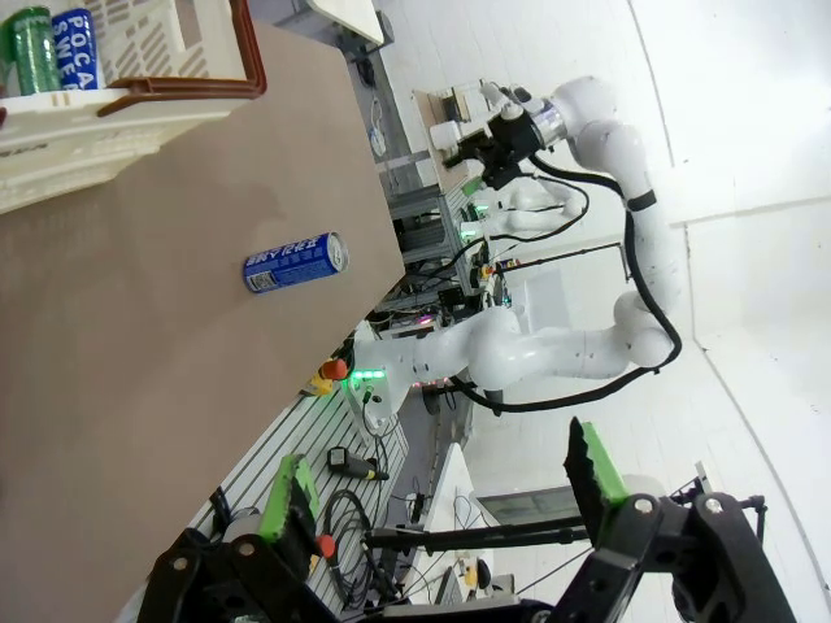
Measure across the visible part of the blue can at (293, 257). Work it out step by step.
Actual size ≈ 5.0 cm
Endpoints: (289, 243), (300, 282)
Size in the image = √((300 − 289)² + (282 − 243)²) = 41 px
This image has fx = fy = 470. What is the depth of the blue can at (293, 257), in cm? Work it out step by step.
Distance = focal length × actual size ÷ size in the image = 470 × 5.0 ÷ 41 = 57.3 cm
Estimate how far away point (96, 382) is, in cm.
34.7
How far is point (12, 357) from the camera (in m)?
0.27
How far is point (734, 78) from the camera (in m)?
2.87
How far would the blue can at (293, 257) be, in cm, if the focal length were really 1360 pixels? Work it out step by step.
Distance = focal length × actual size ÷ size in the image = 1360 × 5.0 ÷ 41 = 165.9 cm
